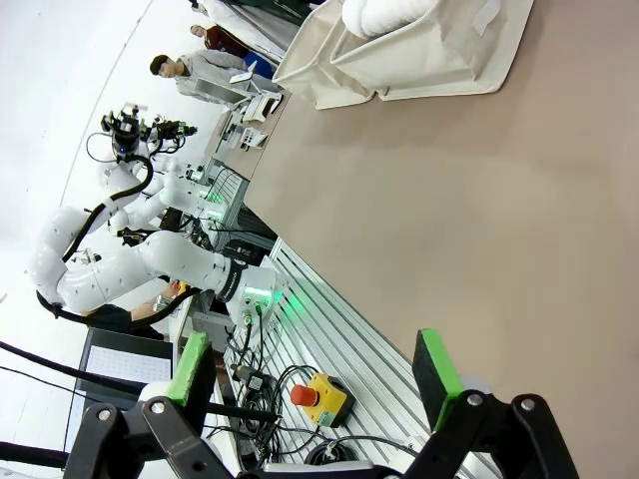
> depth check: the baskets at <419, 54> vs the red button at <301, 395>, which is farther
the red button
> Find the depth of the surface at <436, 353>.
11.8 centimeters
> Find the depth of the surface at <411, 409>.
50.5 centimeters
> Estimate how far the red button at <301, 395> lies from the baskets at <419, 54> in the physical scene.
55.9 centimeters
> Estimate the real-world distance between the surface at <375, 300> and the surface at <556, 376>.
24.9 centimeters
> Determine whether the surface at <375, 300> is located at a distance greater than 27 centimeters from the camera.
yes
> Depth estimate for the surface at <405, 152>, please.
49.4 centimeters
